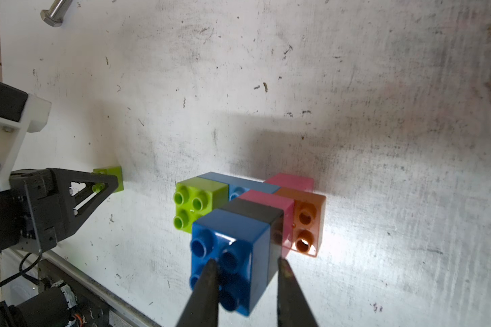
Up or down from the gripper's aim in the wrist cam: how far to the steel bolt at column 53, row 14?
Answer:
I'd say 10.0 cm up.
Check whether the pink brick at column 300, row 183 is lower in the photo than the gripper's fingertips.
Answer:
No.
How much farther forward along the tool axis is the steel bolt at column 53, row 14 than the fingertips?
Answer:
31.5 cm more.
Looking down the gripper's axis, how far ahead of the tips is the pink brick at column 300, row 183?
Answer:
Approx. 8.8 cm.
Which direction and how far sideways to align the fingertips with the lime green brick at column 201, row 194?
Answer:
Maybe 3.5 cm to the left.
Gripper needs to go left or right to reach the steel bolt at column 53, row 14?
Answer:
Should be left.
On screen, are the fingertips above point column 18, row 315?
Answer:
Yes.
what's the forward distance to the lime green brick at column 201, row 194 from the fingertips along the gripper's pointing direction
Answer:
Around 6.9 cm forward.
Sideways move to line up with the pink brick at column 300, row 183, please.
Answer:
Best guess: 4.1 cm to the right.
